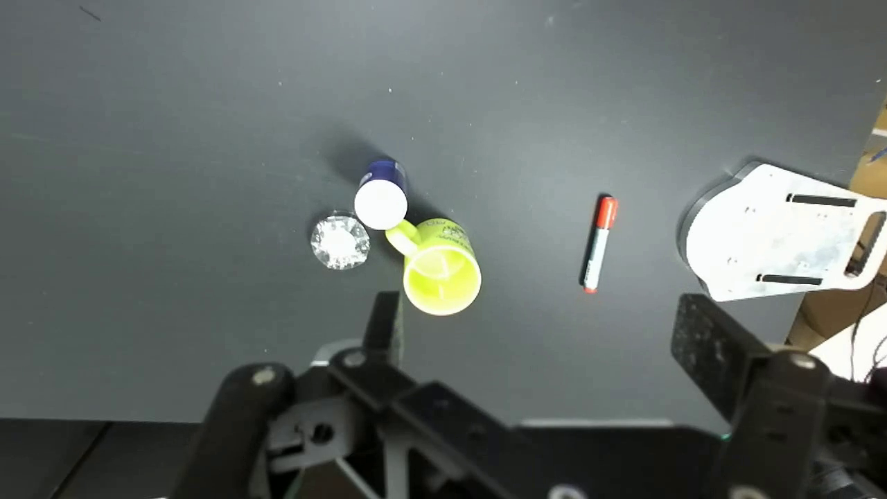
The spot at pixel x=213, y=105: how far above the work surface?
0 cm

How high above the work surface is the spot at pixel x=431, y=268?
3 cm

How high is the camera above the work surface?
60 cm

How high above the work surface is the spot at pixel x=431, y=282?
5 cm

